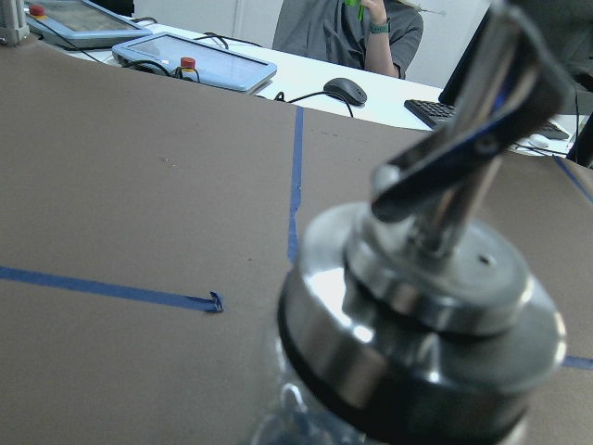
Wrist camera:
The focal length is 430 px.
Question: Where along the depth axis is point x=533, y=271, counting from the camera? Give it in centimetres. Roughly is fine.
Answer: Approx. 40 centimetres

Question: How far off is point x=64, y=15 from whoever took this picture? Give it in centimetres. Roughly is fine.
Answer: Approx. 97 centimetres

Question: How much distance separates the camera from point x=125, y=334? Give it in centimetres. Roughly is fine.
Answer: Approx. 25 centimetres

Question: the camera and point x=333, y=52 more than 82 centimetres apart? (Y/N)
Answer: Y

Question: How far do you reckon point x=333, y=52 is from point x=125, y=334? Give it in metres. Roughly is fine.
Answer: Approx. 1.32 metres

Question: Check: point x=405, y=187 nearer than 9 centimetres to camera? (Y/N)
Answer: Y

